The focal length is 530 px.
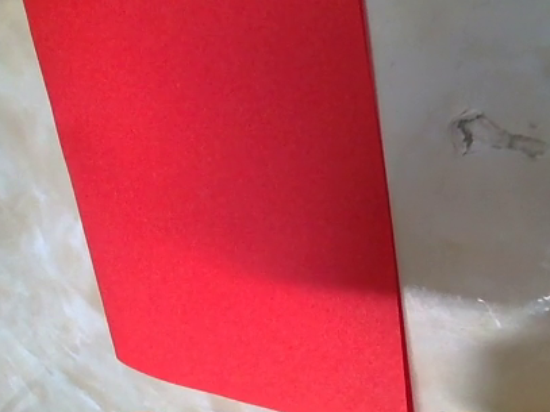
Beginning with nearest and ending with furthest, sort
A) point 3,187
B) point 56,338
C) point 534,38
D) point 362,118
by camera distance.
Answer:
point 534,38
point 362,118
point 3,187
point 56,338

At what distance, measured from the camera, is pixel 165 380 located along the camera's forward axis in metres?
0.168

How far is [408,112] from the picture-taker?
0.085m

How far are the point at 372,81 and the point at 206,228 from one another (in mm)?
58

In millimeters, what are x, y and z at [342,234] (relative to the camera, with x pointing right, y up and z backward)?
(13, -6, -102)

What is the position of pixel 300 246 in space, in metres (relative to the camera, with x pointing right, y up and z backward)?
(0.005, -0.008, -0.110)

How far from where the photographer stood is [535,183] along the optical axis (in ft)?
0.249

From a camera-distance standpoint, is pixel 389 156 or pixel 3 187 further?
pixel 3 187

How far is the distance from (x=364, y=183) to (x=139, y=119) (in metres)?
0.062

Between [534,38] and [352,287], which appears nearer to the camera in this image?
[534,38]

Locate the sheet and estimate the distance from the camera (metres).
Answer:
(219, 153), 0.116 metres

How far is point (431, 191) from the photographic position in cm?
8.7

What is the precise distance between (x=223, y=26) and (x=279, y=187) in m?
0.033

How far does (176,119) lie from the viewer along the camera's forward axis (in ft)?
0.399

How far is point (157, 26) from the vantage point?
0.379 feet

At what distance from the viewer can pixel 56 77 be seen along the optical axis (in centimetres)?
14.7

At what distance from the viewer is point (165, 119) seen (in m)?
0.124
